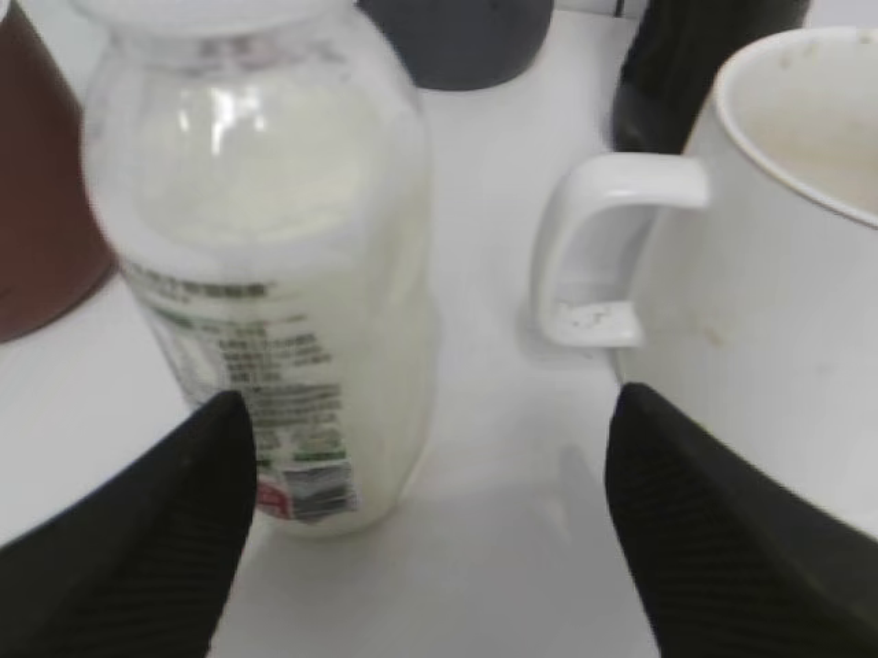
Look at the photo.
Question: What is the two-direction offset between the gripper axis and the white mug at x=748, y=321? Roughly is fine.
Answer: Go 65 mm right and 12 mm up.

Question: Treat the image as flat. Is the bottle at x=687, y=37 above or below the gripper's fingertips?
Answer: The bottle at x=687, y=37 appears above the gripper's fingertips in the image.

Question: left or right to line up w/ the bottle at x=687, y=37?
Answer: My answer: right.

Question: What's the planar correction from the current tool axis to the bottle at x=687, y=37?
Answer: Shift 84 mm right and 61 mm up.

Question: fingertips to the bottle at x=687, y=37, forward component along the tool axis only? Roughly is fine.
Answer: The bottle at x=687, y=37: 133 mm.

